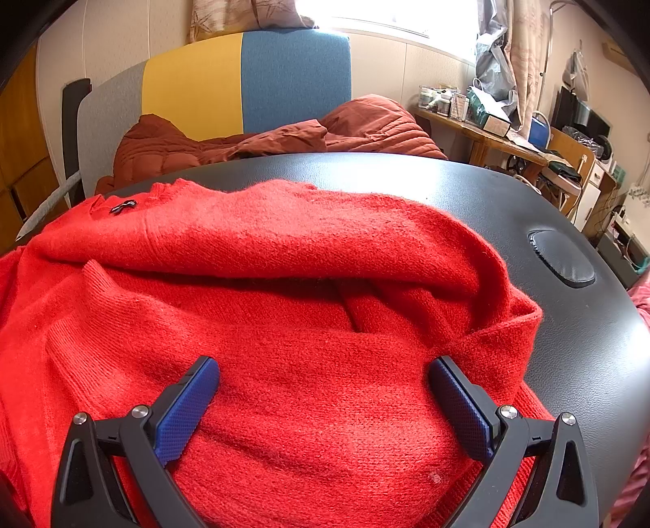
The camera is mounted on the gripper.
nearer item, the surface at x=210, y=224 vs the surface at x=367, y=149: the surface at x=210, y=224
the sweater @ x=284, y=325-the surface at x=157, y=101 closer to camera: the sweater @ x=284, y=325
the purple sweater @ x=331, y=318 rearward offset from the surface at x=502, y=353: no purple sweater in this image
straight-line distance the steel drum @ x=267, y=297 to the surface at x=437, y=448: no steel drum in this image
